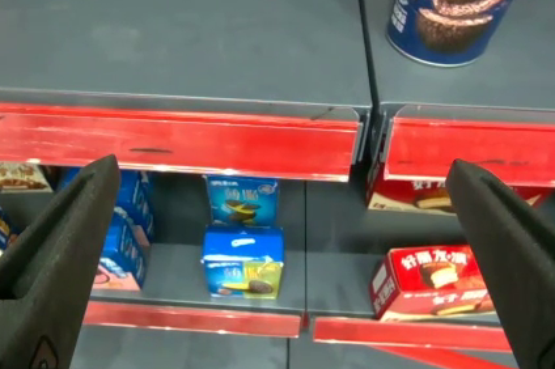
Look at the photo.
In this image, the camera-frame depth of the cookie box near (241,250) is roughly 51.6cm.
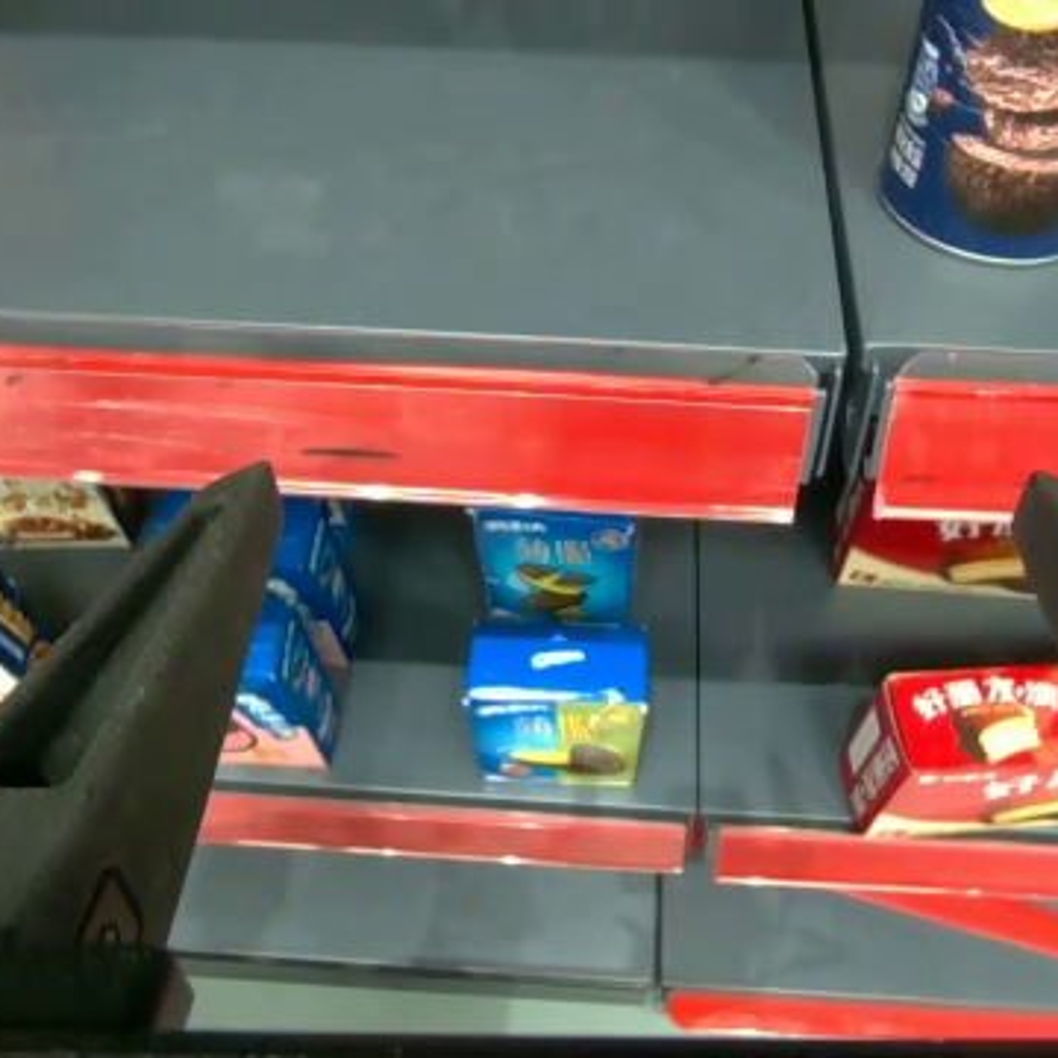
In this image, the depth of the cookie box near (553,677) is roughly 51.6cm.
